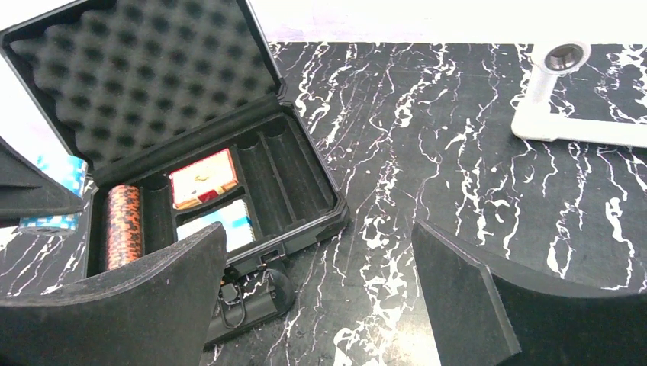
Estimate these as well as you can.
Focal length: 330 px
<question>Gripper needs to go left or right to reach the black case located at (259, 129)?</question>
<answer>Left.</answer>
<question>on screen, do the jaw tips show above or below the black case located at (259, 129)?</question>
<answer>Below.</answer>
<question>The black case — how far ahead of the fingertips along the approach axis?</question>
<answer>0.300 metres.</answer>
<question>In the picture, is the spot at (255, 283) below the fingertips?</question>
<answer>Yes.</answer>
